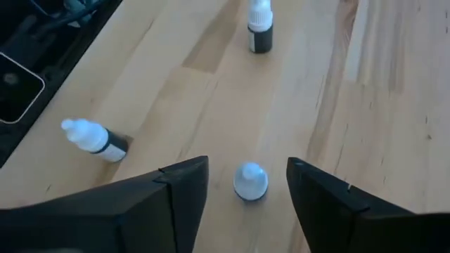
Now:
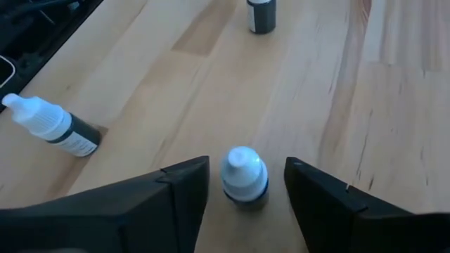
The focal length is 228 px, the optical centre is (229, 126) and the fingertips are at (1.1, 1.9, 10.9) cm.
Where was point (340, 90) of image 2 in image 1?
[324, 105]
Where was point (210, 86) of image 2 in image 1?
[218, 100]
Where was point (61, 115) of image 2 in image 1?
[102, 132]
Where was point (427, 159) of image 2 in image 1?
[386, 163]
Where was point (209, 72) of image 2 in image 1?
[216, 87]
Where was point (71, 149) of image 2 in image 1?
[107, 157]
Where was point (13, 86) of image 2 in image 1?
[44, 99]
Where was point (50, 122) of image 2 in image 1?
[95, 139]
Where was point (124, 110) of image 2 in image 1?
[145, 122]
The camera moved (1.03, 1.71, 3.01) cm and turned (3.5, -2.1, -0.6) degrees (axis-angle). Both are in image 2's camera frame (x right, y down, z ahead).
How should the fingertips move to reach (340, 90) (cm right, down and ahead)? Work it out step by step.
In image 1: (324, 105)
Lens distortion: small
Without the rotation = (324, 105) rotated by (-3.5, 2.1, 0.6) degrees = (334, 120)
Shift in y = 120 - 90 = 30 px
Pixels from centre = 120 - 126 = -6 px
Depth = (focal length * move down - pixels from centre * move ahead) / shift = (228 * 1.71 - (-6) * 3.01) / 30 = (389.88 - (-18.06)) / 30 = 407.94 / 30 = 13.6 cm
Right of the camera = (x - centre x) * depth / focal length = (340 - 229) * 13.6 / 228 = 6.6 cm
Down from the camera = (y - centre y) * depth / focal length = (90 - 126) * 13.6 / 228 = -2.1 cm
Offset = (right, down, depth) - fingertips = (6.6, -2.1, 13.6) - (1.1, 1.9, 10.9) = (5.5, -4.0, 2.7) cm
If I closed now, would that point be between the fingertips? no
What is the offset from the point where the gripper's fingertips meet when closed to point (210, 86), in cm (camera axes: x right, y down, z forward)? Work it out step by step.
In image 1: (218, 100)
Lens distortion: small
Without the rotation = (218, 100) rotated by (-3.5, 2.1, 0.6) degrees = (227, 114)
Shift in y = 114 - 86 = 28 px
Pixels from centre = 114 - 126 = -12 px
Depth = (focal length * move down - pixels from centre * move ahead) / shift = (228 * 1.71 - (-12) * 3.01) / 28 = (389.88 - (-36.12)) / 28 = 426 / 28 = 15.2 cm
Right of the camera = (x - centre x) * depth / focal length = (210 - 229) * 15.2 / 228 = -1.3 cm
Down from the camera = (y - centre y) * depth / focal length = (86 - 126) * 15.2 / 228 = -2.7 cm
Offset = (right, down, depth) - fingertips = (-1.3, -2.7, 15.2) - (1.1, 1.9, 10.9) = (-2.4, -4.6, 4.3) cm
If I closed now, would that point be between the fingertips? no
